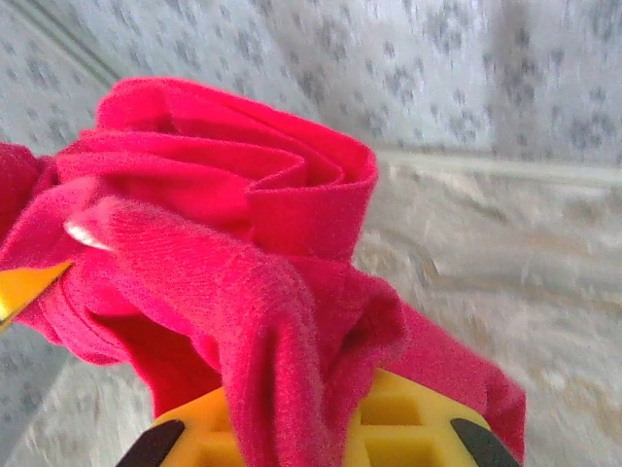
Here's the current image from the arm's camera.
distance camera to the spot at pixel x=508, y=24 - 30 centimeters
more distant of the spot at pixel x=374, y=415 / the spot at pixel x=226, y=68 - The spot at pixel x=226, y=68
nearest pick (the spot at pixel x=324, y=109, the spot at pixel x=570, y=243) - The spot at pixel x=570, y=243
Distance (the spot at pixel x=226, y=68, the spot at pixel x=348, y=392) - 51 centimeters
the spot at pixel x=374, y=415 → the spot at pixel x=534, y=97 length - 37 centimeters
